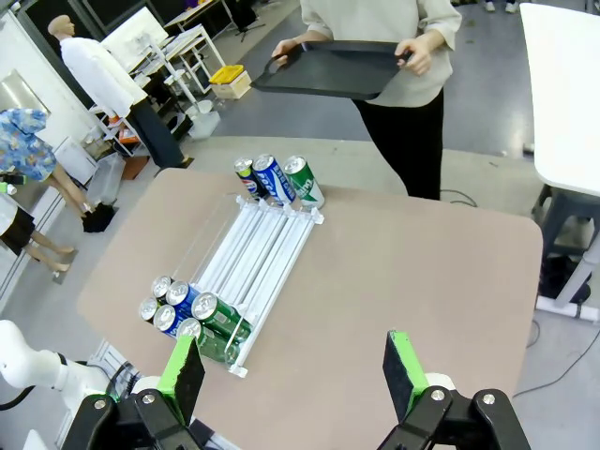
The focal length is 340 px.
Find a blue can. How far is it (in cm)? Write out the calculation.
Location: (182, 294)
Edge pixels: (175, 308), (192, 287)
Size in the image = √((192 − 175)² + (308 − 287)²) = 27 px
Real size ≈ 4.9 cm
Distance = focal length × real size ÷ size in the image = 340 × 4.9 ÷ 27 = 61.7 cm
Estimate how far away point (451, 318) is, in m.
0.532
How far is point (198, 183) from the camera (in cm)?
101.6
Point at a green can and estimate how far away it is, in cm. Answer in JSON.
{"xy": [216, 314], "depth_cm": 55.3}
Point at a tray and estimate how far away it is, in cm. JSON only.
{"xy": [371, 70], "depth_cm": 72.6}
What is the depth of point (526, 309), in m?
0.483
